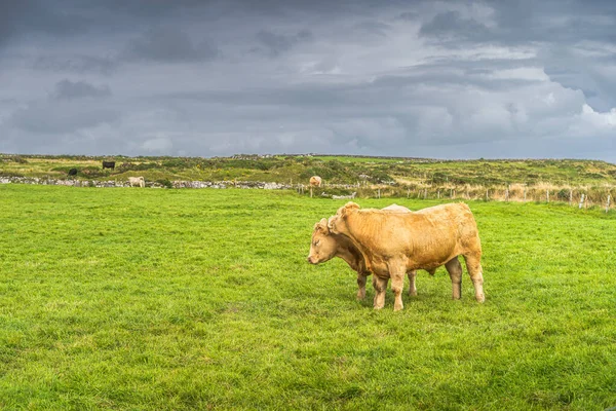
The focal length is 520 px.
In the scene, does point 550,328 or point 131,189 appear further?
point 131,189

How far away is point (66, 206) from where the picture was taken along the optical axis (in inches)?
1363

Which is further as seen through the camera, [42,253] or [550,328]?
[42,253]

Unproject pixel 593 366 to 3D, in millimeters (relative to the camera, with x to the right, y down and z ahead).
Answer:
(4151, 2332, 7609)

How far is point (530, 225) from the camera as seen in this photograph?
85.0 ft

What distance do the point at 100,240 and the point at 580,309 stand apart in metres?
17.9

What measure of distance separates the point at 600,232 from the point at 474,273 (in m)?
13.6

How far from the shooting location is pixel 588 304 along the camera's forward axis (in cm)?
1128

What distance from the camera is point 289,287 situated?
14164 mm

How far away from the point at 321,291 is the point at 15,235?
1568cm

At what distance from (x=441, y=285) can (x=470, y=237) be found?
9.41 ft

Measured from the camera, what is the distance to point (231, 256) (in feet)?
62.0

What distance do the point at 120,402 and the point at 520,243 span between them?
1724cm

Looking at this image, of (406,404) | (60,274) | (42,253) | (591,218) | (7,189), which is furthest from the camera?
(7,189)

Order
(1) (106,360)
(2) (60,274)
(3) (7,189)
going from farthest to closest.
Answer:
(3) (7,189)
(2) (60,274)
(1) (106,360)

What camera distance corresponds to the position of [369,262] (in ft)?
39.3

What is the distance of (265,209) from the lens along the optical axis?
35406 mm

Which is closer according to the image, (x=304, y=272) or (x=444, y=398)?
(x=444, y=398)

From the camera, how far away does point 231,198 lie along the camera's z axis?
1690 inches

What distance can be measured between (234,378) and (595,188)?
44.1 m

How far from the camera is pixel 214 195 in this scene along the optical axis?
4588 centimetres

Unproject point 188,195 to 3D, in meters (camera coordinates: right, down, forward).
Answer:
(-10.51, -0.86, 46.06)

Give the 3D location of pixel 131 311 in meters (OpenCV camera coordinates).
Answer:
(-3.93, 2.37, 11.69)
